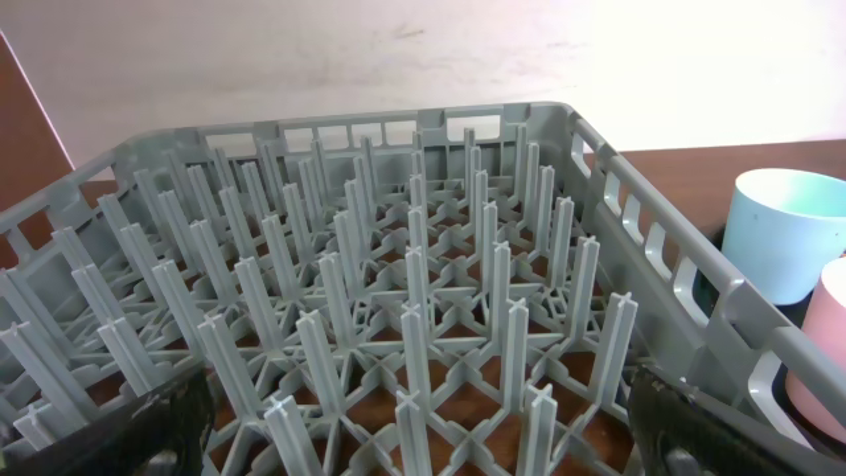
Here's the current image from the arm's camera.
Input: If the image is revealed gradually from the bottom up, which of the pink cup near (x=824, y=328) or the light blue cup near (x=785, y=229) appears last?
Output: the light blue cup
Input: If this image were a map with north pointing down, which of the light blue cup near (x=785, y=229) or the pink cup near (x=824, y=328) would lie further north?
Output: the pink cup
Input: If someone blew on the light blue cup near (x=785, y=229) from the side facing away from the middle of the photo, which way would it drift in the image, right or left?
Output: left
